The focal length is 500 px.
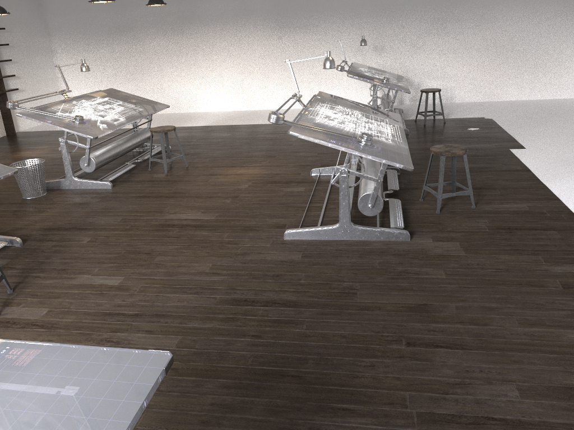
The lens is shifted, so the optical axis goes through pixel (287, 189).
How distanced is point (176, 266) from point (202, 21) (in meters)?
7.35

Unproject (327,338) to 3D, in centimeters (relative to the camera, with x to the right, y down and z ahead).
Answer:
(22, 81, 269)

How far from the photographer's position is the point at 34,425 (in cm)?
117

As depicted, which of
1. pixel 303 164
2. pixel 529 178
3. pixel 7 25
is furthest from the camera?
pixel 7 25

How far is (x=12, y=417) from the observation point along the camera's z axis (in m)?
1.20

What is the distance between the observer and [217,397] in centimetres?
231

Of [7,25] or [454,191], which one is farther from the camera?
[7,25]

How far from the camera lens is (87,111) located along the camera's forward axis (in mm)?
5978

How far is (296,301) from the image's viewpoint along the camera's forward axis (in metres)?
3.07

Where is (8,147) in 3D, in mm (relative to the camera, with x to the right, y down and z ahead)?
(-4583, -684, 8159)

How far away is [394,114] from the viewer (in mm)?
5269

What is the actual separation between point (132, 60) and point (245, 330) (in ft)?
28.8

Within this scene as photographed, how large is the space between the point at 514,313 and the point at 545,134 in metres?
4.67

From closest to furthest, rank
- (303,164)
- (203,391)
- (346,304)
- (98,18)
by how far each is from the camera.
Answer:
(203,391), (346,304), (303,164), (98,18)

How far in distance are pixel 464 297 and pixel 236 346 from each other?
4.56 feet

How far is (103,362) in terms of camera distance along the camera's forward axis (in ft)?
4.52

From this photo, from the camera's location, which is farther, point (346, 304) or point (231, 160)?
point (231, 160)

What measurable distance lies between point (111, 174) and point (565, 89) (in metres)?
8.04

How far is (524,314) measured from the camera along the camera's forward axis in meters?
2.78

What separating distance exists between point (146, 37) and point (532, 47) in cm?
740

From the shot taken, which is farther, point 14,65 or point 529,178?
point 14,65

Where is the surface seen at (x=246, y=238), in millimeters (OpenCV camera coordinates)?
(-330, 400, 4037)

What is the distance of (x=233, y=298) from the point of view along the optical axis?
3146 millimetres
